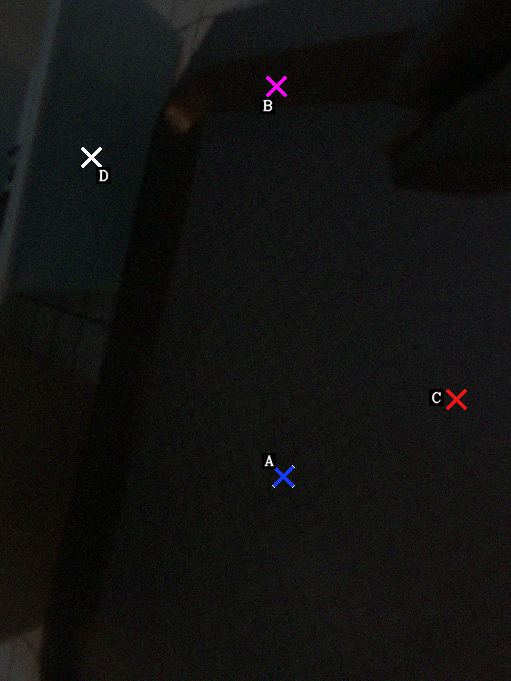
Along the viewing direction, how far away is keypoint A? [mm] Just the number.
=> 296
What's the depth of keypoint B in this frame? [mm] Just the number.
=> 315
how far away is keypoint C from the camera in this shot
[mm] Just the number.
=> 240
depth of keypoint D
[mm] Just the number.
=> 361
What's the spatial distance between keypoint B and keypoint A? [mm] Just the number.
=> 186
